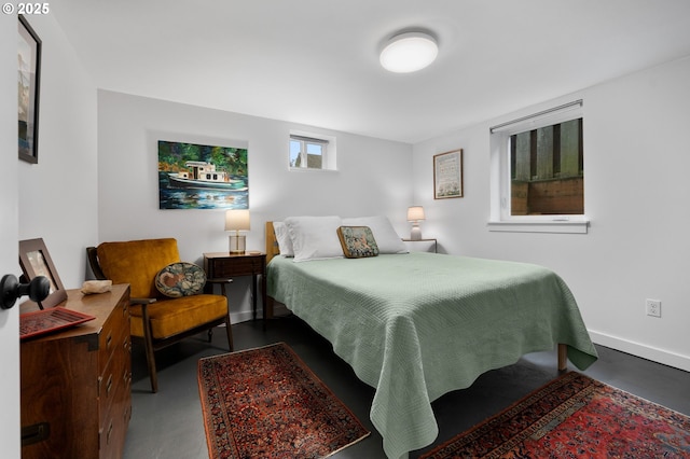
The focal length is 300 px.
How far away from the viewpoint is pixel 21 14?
1.32m

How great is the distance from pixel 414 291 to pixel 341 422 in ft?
2.67

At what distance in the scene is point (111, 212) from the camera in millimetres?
2697

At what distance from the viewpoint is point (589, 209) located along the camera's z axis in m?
2.73

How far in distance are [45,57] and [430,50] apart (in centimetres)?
224

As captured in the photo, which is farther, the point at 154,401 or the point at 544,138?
the point at 544,138

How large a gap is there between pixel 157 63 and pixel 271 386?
2.49 m

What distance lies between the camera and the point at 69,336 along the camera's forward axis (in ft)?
2.93

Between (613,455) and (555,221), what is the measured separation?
213 centimetres

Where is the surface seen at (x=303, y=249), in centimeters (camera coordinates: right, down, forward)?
(-41, 20, 291)

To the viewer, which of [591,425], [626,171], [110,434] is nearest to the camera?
[110,434]

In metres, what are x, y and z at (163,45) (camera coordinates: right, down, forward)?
(-1.24, -1.26, 2.03)

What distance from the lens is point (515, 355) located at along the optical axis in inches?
68.6

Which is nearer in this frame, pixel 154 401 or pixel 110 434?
pixel 110 434

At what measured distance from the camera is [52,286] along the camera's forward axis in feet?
4.57

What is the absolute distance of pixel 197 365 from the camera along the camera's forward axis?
2250 mm

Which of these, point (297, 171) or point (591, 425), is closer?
point (591, 425)

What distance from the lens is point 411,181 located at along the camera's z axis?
4641mm

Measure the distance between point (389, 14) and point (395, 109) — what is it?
1484mm

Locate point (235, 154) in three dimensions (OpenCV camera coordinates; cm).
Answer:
(-119, -82, 324)

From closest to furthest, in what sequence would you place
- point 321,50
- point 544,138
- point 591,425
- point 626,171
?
point 591,425
point 321,50
point 626,171
point 544,138

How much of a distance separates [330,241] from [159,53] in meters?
2.02

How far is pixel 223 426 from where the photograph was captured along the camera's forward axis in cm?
158
